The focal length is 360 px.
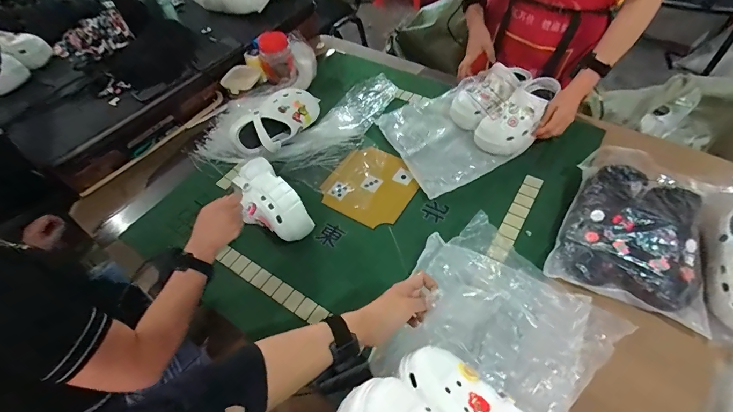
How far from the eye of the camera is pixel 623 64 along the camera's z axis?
6.303ft

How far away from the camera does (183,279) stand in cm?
62.4

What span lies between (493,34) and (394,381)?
2.975ft

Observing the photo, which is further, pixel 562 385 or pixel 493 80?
pixel 493 80

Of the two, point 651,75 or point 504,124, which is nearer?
point 504,124

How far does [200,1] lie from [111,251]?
0.839 meters

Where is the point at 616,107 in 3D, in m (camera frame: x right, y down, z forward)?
(0.711, -0.280, 1.027)

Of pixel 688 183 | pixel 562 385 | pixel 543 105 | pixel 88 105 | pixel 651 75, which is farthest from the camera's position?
pixel 651 75

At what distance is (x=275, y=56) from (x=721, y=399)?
1196 millimetres

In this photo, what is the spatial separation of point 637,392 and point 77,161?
1261mm

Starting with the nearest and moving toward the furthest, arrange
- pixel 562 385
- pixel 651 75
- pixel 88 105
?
pixel 562 385 < pixel 88 105 < pixel 651 75

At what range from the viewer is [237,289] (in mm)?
710

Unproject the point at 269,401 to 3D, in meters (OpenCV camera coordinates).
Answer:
(-0.099, 0.199, 0.368)

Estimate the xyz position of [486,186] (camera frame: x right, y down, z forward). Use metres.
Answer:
(0.269, -0.043, 0.806)

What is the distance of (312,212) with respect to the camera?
0.802 metres

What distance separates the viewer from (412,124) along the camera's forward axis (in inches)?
36.04

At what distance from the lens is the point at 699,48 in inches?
68.47

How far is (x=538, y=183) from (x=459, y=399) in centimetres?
55.1

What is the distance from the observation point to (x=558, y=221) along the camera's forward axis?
74.7 centimetres

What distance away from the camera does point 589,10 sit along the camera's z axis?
811 millimetres

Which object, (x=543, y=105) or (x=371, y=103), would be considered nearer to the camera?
(x=543, y=105)

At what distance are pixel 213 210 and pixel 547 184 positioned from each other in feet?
2.284

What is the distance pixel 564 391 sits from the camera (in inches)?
20.97
